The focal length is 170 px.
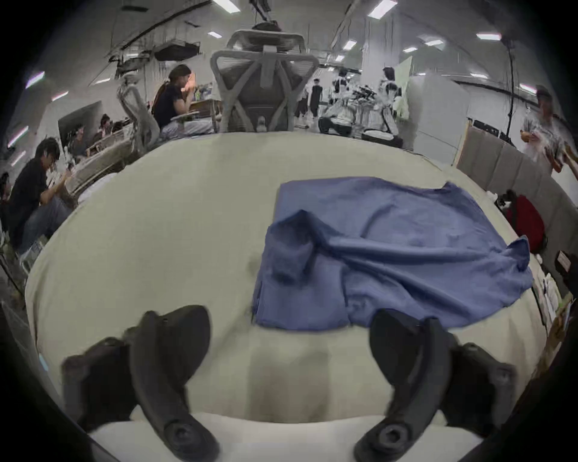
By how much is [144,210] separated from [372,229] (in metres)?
0.414

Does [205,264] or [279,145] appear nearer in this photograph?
[205,264]

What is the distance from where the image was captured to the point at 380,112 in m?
2.194

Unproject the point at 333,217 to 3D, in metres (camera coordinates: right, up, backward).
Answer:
(0.064, 0.021, -0.244)

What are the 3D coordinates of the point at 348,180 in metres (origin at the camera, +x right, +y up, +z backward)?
(0.123, 0.107, -0.332)

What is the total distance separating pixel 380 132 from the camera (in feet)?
7.488

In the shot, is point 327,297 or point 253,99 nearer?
point 327,297

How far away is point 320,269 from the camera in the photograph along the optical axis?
0.167 m

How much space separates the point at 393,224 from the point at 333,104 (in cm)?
371.1

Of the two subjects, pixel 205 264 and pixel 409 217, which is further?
pixel 409 217

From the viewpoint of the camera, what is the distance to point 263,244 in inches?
8.30

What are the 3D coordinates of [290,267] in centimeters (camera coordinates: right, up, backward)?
(0.1, -3.4, -15.8)

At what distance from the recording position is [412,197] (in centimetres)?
32.0

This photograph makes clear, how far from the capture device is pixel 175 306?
0.448 feet

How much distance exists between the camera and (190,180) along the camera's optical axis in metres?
0.351

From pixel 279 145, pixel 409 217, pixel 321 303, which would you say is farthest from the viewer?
pixel 279 145

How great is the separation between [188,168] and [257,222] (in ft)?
1.123

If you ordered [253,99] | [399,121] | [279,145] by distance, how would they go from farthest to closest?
[399,121] → [253,99] → [279,145]

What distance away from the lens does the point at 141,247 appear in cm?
19.1

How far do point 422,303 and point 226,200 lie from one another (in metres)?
0.326

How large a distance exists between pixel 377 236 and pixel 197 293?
23.4cm

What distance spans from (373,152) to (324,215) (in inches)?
21.41

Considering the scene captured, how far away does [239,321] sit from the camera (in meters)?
0.135
